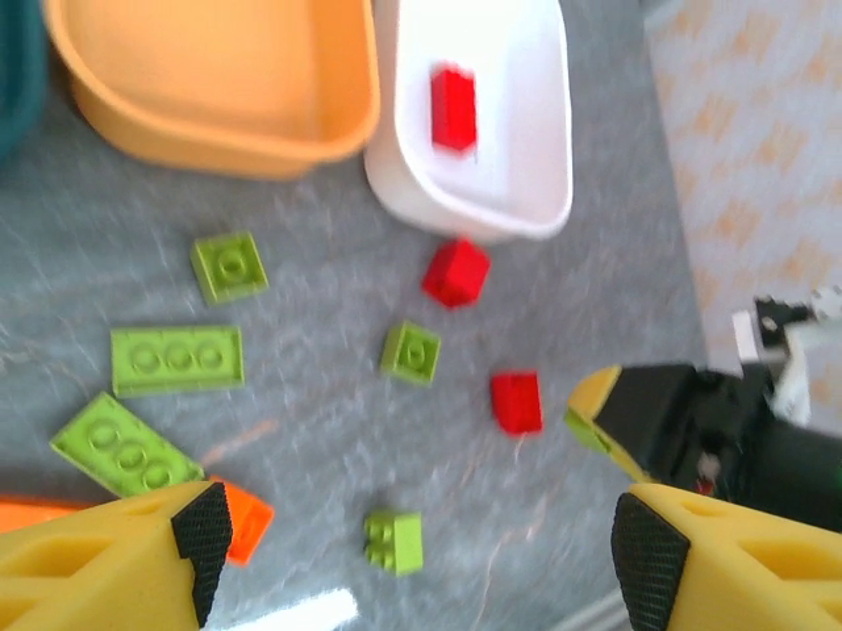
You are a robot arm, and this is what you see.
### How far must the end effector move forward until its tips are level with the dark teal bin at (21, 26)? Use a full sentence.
Projected onto the approach axis, the distance from the fingertips to the dark teal bin at (21, 26) comes to 17.6cm.

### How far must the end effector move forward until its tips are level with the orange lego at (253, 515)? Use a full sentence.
Projected onto the approach axis, the distance from the fingertips to the orange lego at (253, 515) comes to 13.0cm.

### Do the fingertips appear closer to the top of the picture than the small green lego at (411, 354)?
No.

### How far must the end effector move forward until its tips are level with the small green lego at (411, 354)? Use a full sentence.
Projected onto the approach axis, the distance from the fingertips to the small green lego at (411, 354) comes to 23.6cm.

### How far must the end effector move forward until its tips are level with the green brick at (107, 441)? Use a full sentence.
Projected onto the approach axis, the distance from the fingertips to the green brick at (107, 441) comes to 12.7cm.

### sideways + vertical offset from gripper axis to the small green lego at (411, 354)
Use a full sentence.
In the gripper's frame, pointing the fingers straight at the small green lego at (411, 354) calls for a shift of 0.7cm to the left and 10.4cm down.

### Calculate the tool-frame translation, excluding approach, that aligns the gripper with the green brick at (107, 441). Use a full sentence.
To line the gripper up with the green brick at (107, 441) in its own frame, it should move 15.3cm to the left and 9.1cm down.

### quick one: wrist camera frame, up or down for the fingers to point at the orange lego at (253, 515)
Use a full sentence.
In the wrist camera image, pointing straight at the orange lego at (253, 515) requires the gripper to move down.

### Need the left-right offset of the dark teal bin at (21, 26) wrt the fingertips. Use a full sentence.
The off-center distance of the dark teal bin at (21, 26) from the gripper centerline is 16.9cm to the left.

